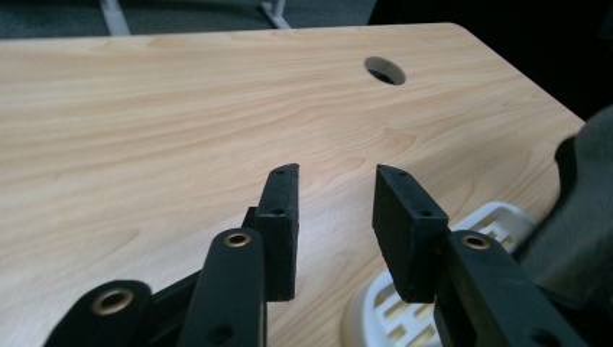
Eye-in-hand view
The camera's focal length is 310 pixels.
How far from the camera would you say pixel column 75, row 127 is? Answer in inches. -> 7.5
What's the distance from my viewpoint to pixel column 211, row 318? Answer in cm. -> 4.9
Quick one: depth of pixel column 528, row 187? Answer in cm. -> 28.8
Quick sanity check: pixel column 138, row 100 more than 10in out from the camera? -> no
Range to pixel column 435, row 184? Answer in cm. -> 25.4
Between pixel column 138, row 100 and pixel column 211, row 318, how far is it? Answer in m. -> 0.211
